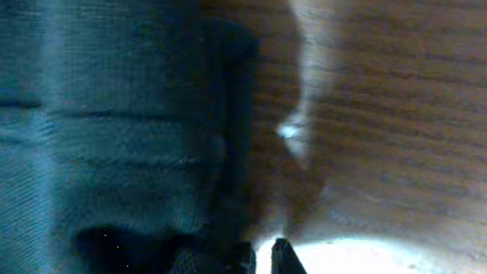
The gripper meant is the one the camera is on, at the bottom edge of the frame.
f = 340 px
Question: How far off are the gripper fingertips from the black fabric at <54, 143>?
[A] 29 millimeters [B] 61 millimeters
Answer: B

